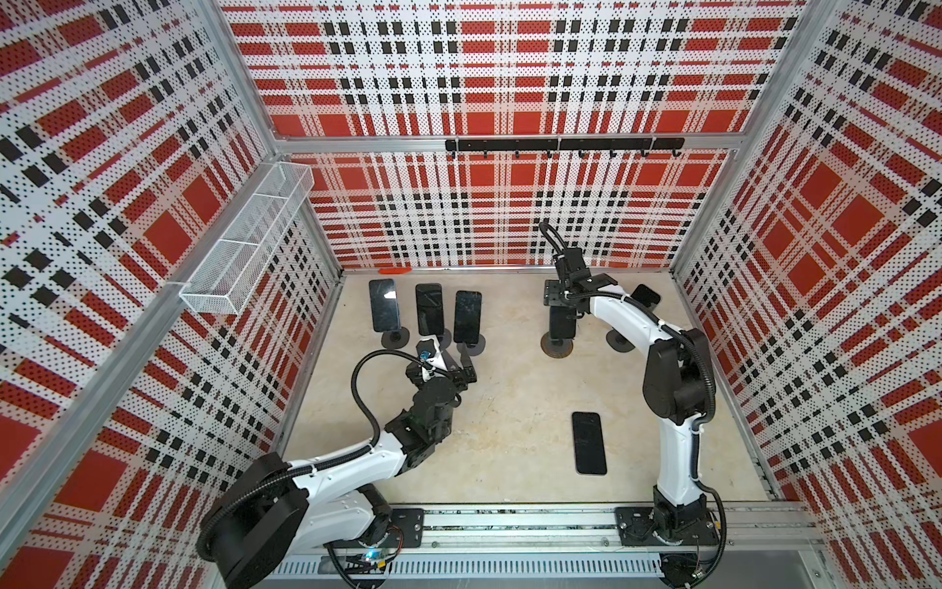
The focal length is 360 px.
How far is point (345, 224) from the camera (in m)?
1.132
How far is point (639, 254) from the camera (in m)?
1.237
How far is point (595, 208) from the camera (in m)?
1.112
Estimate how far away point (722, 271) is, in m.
1.038
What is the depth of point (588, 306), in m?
0.714
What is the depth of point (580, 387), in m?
0.963
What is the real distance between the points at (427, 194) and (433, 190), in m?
0.022
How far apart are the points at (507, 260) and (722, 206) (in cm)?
67.0
